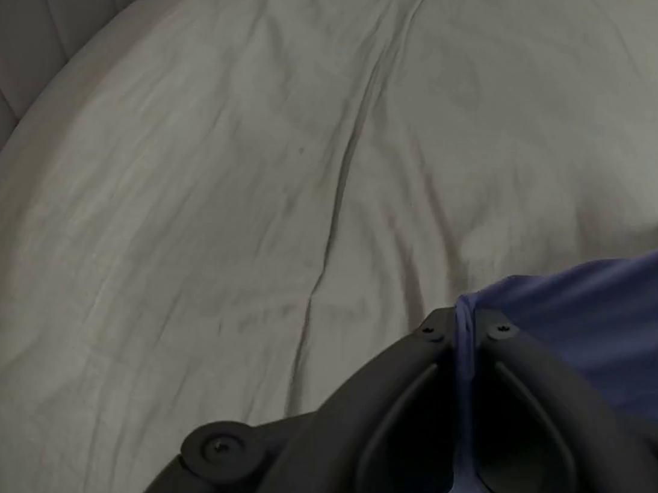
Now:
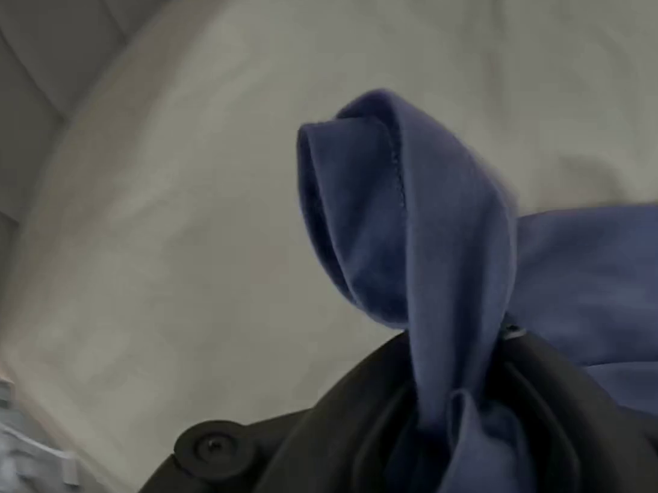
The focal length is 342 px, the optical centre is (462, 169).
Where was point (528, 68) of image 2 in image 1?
[404, 192]
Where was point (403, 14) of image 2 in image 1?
[258, 110]
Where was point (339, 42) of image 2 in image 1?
[182, 155]
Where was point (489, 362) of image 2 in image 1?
on the gripper
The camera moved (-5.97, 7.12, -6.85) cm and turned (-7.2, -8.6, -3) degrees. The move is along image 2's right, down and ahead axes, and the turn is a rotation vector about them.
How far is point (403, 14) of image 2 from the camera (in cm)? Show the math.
In image 1: (258, 110)
Lens distortion: too large to triangulate
Depth by eye ≈ 31.5 cm
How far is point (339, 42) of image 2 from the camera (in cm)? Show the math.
In image 1: (182, 155)
Lens distortion: too large to triangulate
Depth by eye ≈ 29.3 cm
